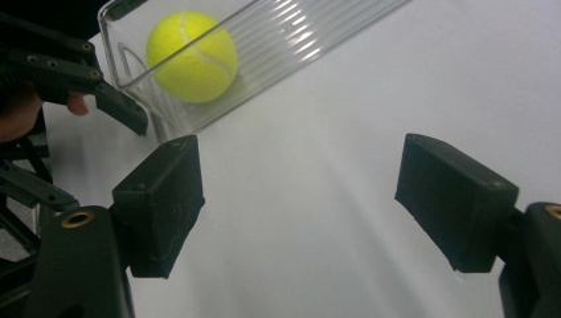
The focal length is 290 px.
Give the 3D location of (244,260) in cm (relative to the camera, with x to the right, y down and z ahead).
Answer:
(-2.3, 6.6, 18.8)

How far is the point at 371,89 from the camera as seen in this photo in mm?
209

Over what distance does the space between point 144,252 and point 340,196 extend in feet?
0.438

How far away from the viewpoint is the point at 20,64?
173 millimetres

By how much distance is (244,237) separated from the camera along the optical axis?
0.635 ft

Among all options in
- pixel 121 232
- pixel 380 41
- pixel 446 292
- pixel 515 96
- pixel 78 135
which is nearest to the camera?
pixel 121 232

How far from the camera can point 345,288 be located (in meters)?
0.163

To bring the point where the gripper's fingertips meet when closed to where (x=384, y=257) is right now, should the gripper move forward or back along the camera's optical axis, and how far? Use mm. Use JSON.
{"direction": "forward", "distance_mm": 51}

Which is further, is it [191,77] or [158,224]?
[191,77]

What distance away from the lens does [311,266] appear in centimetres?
17.3

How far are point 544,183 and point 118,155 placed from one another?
31.3cm

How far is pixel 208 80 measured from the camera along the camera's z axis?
20.9 centimetres

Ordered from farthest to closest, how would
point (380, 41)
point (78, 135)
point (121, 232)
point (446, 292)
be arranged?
point (78, 135) → point (380, 41) → point (446, 292) → point (121, 232)

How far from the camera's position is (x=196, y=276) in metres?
0.194

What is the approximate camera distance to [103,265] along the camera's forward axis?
0.181 feet

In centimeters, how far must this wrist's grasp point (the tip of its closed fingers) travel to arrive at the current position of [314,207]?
7.9

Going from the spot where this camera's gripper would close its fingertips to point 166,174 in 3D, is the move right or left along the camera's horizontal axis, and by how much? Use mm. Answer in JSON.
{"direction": "left", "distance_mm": 40}

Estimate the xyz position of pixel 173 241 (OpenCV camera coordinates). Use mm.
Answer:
(-30, 23, 81)

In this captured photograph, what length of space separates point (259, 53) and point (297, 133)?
0.300 ft

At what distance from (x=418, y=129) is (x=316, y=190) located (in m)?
0.078

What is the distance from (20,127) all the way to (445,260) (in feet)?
0.941

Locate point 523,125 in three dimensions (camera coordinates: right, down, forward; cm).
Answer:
(14.5, -2.1, 16.9)

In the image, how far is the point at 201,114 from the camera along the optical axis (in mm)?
246

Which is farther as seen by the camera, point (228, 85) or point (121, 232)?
point (228, 85)

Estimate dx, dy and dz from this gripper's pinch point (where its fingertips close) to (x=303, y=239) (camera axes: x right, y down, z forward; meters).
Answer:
(0.006, 0.042, 0.069)

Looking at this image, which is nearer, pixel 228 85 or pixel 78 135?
pixel 228 85

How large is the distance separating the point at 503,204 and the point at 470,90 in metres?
0.148
